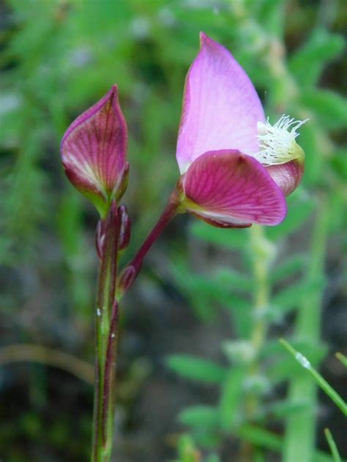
* **the flower bud at x=97, y=152 camera range:** 78 mm
* **farther from camera (the green stem at x=259, y=319 vs the open pink flower at x=233, y=145):** the green stem
* **pixel x=293, y=153 observed depth:** 79 mm
* **the reddish stem segment at x=149, y=242 to the pink petal at x=217, y=105 straight line:** 12 mm
* **lens-to-pink petal at x=217, y=105 distance:** 81 mm
* **lens-to-vertical stem at x=307, y=334 distance:** 141 mm
* **range offset pixel x=0, y=44 behind pixel x=290, y=155:** 90 mm
* **distance camera to the reddish stem segment at x=149, y=242:** 79 mm
